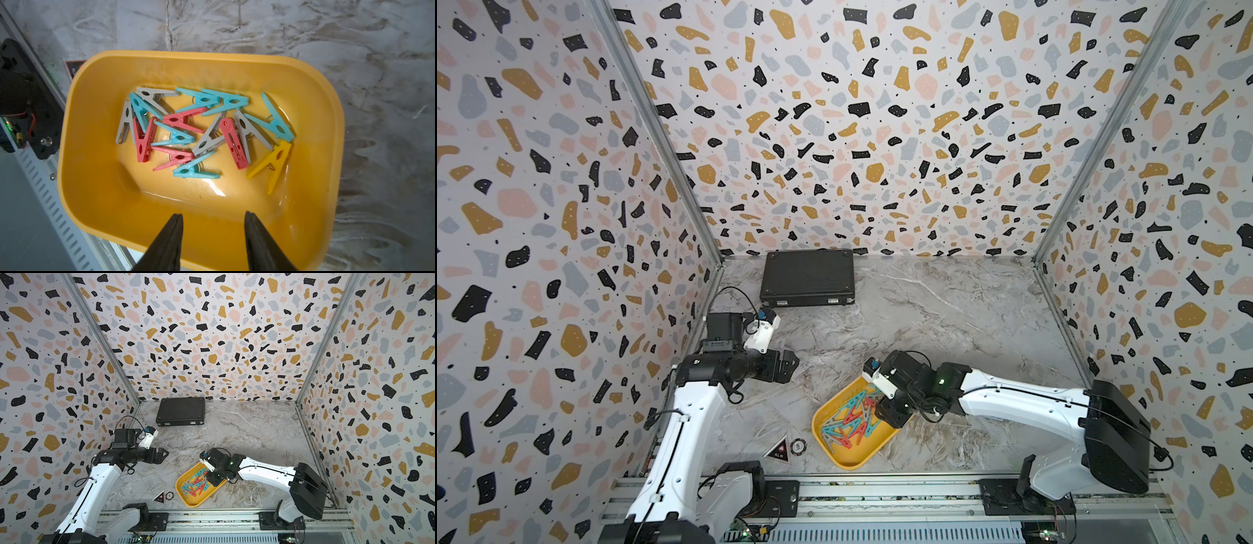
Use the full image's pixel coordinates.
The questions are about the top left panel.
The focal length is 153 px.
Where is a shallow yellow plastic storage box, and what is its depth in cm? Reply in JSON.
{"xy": [99, 192], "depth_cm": 17.4}
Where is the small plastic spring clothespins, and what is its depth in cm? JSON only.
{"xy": [179, 121], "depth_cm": 18.4}
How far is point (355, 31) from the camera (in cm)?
16.1
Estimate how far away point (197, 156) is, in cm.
18.3
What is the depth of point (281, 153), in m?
0.16
